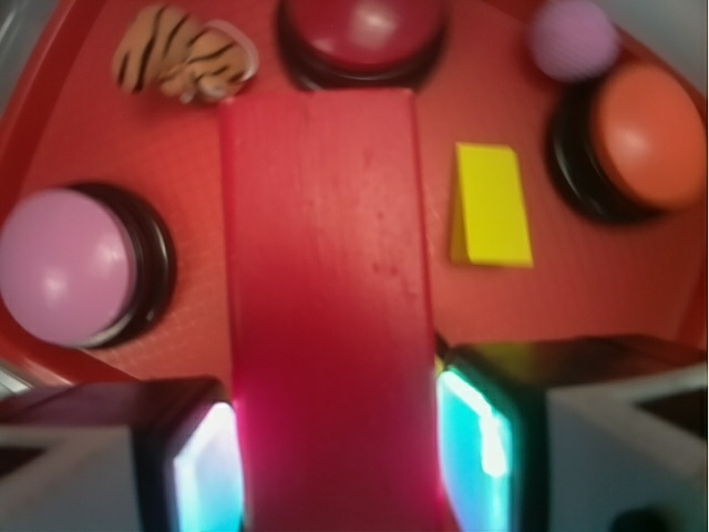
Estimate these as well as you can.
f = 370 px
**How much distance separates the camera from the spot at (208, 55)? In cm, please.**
About 15.6 cm.

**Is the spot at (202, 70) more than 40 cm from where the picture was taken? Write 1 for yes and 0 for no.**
0

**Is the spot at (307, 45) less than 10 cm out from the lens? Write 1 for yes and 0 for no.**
0

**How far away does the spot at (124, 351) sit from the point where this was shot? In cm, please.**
About 19.2 cm.

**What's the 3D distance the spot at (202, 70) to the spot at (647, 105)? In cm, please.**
About 19.7 cm.

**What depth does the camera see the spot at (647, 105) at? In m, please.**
About 0.147 m.

